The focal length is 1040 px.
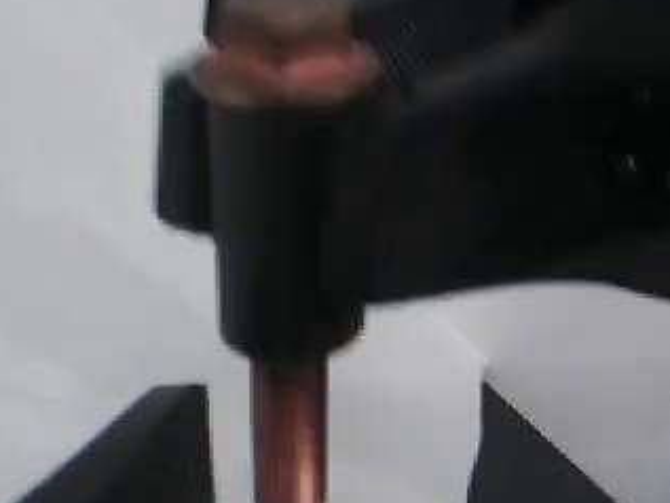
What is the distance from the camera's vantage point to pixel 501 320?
0.673 meters

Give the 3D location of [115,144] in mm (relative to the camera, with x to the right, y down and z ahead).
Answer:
(-113, -56, 554)

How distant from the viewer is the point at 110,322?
17.92 inches

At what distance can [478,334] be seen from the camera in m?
0.682

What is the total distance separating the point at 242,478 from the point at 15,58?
0.818 ft

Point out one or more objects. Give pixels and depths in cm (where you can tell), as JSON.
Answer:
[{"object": "copper bolt", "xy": [284, 53]}, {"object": "black sleeve", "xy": [284, 233], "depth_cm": 11.6}]

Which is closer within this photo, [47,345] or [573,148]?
[573,148]

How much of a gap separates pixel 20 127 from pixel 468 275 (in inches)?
16.25

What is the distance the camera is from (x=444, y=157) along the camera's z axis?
126 millimetres

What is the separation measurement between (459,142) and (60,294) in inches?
13.54

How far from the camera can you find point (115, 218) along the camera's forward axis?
1.667 feet

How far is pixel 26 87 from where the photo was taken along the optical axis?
53.4cm

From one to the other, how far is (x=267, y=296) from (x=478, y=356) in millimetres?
581

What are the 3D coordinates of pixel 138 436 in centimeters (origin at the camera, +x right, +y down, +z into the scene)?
(-1.8, 1.7, 10.3)

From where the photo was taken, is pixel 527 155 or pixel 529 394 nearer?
pixel 527 155

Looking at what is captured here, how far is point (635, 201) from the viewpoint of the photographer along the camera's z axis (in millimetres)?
133

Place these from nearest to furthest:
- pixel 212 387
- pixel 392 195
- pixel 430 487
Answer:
pixel 392 195, pixel 212 387, pixel 430 487

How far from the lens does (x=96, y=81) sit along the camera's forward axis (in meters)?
0.584
